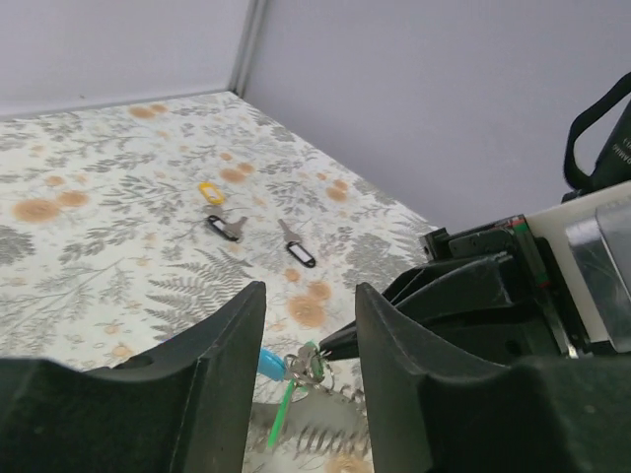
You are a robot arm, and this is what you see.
Operator: For this image, determine the depth of the point at [547, 36].
Robot: About 574 mm from the camera.
Operator: The point at [378, 122] — depth?
Robot: Looks like 755 mm.
Operator: Under 1000 mm from the camera, the point at [337, 191]? True or false?
Robot: true
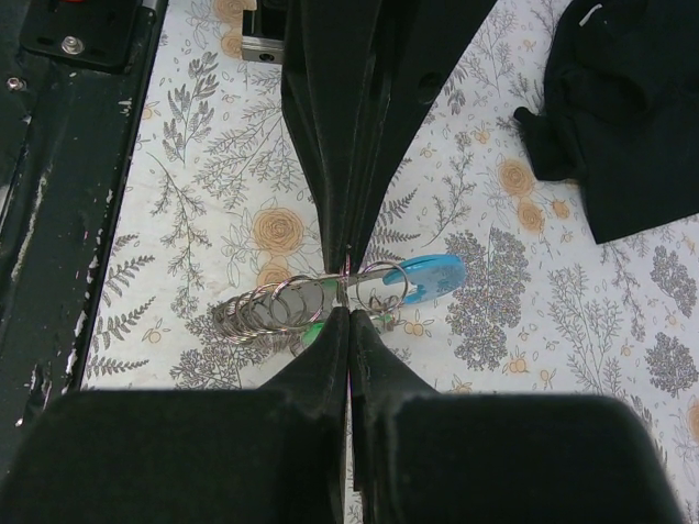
Operator: For this image, determine the depth of the point at [661, 318].
Robot: About 410 mm from the camera.
Operator: The point at [450, 300] — depth?
Robot: Looks like 355 mm.
Operator: Under 190 mm from the camera, the point at [537, 70]? True or false?
Robot: false
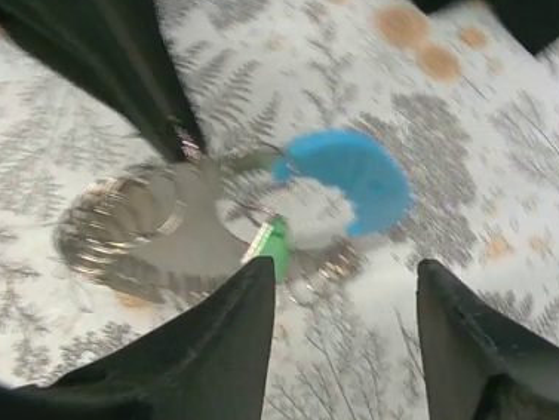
Operator: For this image, determine the depth of the point at [232, 17].
Robot: About 410 mm from the camera.
Operator: The point at [341, 272] — depth?
Robot: Looks like 334 mm.
Operator: Under 700 mm from the camera, the point at [91, 175]? True or false?
Robot: true
